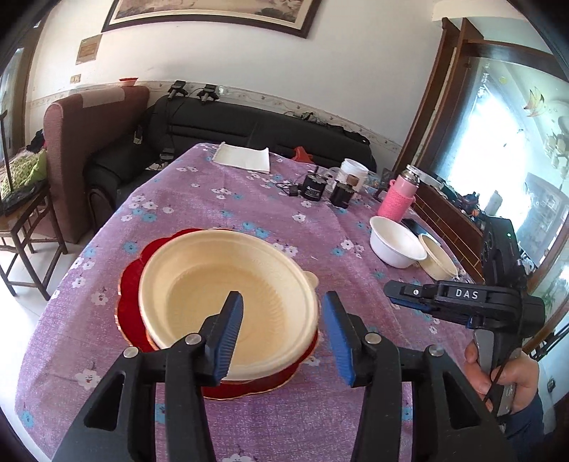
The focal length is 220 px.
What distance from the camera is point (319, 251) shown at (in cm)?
39.3

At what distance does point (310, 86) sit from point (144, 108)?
1.377 m

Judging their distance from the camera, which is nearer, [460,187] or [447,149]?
[460,187]

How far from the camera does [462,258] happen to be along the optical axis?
3.033ft

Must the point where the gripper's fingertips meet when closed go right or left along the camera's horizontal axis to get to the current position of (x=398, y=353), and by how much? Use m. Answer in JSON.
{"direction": "right", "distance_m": 0.044}

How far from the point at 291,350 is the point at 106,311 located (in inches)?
7.79

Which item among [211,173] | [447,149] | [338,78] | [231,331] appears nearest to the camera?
[231,331]

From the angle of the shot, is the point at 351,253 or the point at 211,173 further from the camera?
the point at 211,173

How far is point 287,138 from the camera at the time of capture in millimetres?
1483

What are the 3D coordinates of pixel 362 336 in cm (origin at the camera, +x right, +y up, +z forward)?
(3.3, -4.0, 8.0)

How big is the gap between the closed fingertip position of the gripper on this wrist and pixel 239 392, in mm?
86

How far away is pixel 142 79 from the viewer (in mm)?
1186

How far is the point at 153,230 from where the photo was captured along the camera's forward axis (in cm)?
29.2

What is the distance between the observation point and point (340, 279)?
13.31 inches

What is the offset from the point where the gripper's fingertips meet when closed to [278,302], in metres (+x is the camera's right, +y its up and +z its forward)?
(-0.004, -0.026, 0.077)

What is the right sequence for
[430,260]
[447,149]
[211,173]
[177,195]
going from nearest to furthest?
[177,195] → [430,260] → [211,173] → [447,149]

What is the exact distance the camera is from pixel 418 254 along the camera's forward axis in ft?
1.377

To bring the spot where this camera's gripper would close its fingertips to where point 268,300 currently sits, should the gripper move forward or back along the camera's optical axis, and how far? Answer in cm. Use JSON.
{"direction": "forward", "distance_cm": 8.0}

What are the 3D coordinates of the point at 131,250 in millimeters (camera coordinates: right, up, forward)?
(-206, -15, 245)

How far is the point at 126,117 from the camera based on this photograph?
41.86 inches

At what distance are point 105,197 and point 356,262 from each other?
1335 millimetres

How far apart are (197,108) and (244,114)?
0.354 meters

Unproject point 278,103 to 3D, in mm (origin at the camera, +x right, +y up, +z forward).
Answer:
(-35, 1106, 1530)

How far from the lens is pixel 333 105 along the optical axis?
1.568 metres

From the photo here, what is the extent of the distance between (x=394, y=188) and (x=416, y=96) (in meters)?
1.820

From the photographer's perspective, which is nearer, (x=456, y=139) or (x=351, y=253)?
(x=351, y=253)

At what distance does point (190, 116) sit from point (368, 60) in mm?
1550
